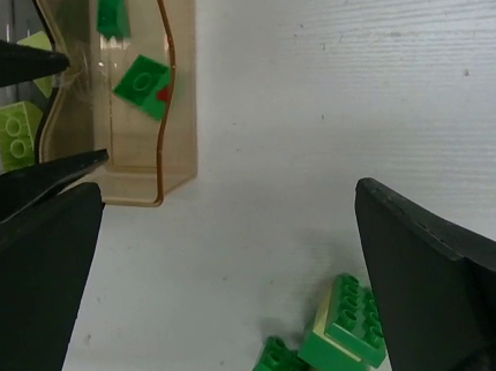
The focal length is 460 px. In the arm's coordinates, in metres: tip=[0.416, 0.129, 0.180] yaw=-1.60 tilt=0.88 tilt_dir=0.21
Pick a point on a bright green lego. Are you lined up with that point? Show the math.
Bright green lego: pixel (280, 369)
Going straight down, the gripper lands at: (300, 155)
Error right in the image ≈ -0.010 m
Error up in the image ≈ -0.133 m
Image right, in the arm's axes = (cos(yaw), sin(yaw)) = (cos(-1.60), sin(-1.60)) = (-0.029, -1.000)
Image up, in the arm's axes = (-sin(yaw), cos(yaw)) = (1.000, -0.029)
Move = error right * image right + error up * image up = -0.010 * (-0.029, -1.000) + (-0.133) * (1.000, -0.029) = (-0.133, 0.014) m
New position = tip + move = (0.416, 0.129) + (-0.133, 0.014) = (0.283, 0.143) m
Length of the move = sqrt((-0.133)^2 + 0.014^2) = 0.134 m
Lined up (within 0.02 m)? 0.134 >= 0.02, so no
